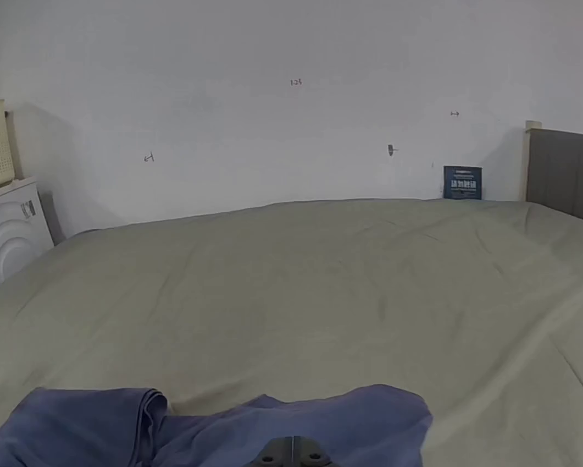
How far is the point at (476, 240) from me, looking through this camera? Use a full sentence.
The image puts the point at (476, 240) at a depth of 0.64 metres.
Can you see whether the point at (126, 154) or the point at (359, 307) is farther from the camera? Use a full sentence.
Comparing the point at (126, 154) with the point at (359, 307), the object at greater depth is the point at (126, 154).
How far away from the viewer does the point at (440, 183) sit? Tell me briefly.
The depth at the point at (440, 183) is 1.19 metres.
